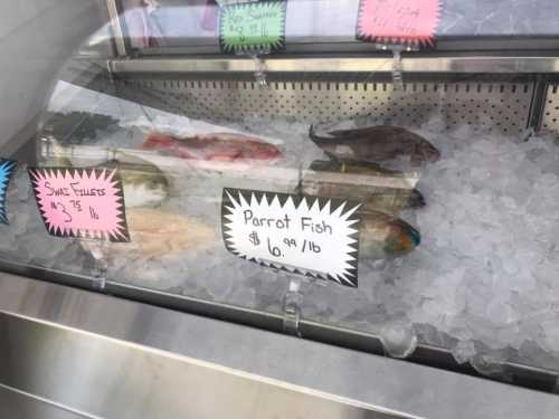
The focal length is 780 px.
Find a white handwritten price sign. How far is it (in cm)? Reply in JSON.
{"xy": [293, 232], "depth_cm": 130.2}
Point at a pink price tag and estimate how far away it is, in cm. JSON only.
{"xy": [81, 202], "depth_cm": 144.0}
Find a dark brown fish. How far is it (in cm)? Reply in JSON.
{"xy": [376, 144], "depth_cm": 166.7}
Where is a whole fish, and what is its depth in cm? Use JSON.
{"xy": [214, 146], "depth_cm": 166.1}
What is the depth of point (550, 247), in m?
1.394
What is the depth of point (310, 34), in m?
1.760
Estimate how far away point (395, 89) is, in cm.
174.3
